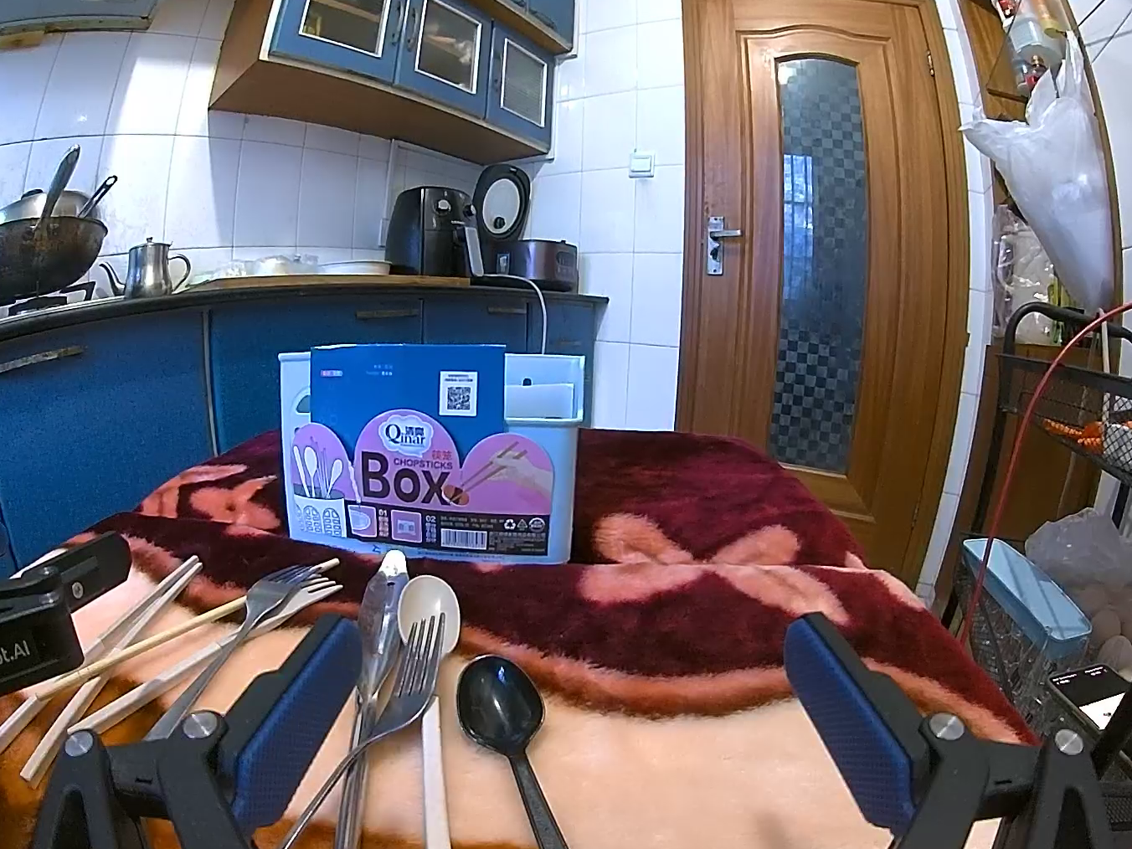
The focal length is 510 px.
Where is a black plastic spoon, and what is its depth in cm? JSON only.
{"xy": [501, 710], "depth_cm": 15.6}
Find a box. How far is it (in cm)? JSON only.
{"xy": [418, 450], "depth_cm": 27.0}
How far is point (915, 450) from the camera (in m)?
1.234
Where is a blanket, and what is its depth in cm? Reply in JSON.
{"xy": [716, 831], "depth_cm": 11.8}
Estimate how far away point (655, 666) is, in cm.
19.8
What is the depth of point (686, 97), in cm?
127.1
